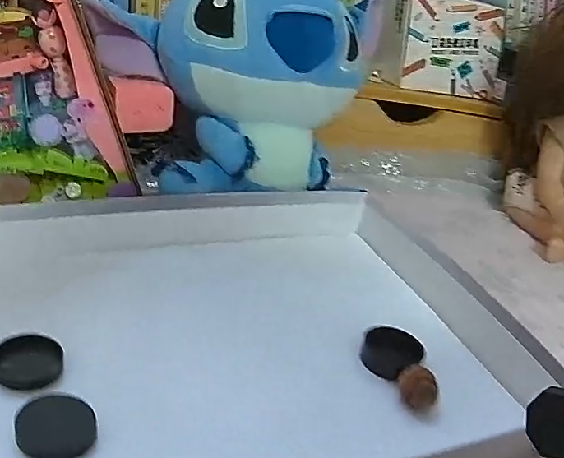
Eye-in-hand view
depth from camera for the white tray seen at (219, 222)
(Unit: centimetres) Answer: 39.1
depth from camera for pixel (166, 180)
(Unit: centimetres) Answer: 38.0
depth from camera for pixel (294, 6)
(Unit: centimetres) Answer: 36.9
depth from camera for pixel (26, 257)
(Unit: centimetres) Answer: 33.4
